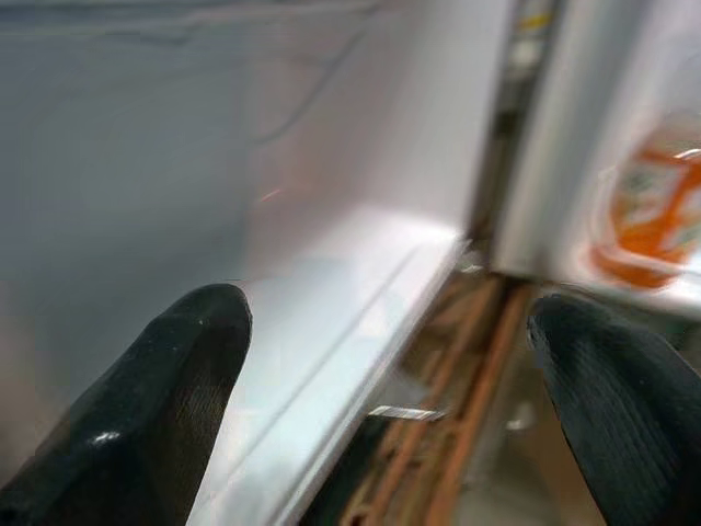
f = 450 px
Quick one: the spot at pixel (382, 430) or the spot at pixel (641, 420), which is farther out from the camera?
Depth comparison of the spot at pixel (641, 420) and the spot at pixel (382, 430): the farther is the spot at pixel (382, 430).
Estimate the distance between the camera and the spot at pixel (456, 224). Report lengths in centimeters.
The spot at pixel (456, 224) lies at roughly 41.7 cm from the camera.
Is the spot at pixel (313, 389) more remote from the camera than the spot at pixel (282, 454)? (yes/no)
yes
